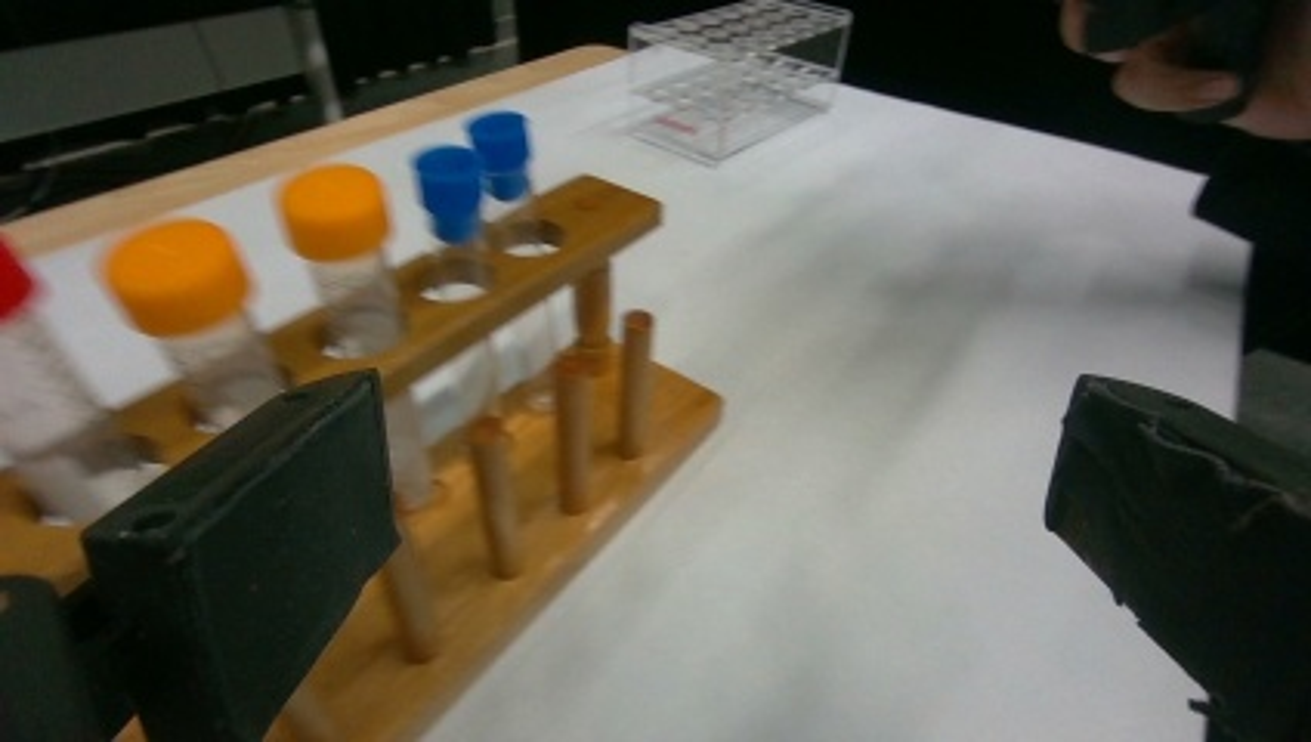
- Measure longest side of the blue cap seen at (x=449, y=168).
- 2.2cm.
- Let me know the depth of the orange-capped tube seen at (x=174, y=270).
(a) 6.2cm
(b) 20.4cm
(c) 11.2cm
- c
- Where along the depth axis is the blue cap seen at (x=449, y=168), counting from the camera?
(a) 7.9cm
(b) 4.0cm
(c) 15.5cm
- c
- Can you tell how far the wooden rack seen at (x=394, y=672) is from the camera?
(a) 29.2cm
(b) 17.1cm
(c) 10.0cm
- b
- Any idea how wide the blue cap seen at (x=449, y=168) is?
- 1.3cm.
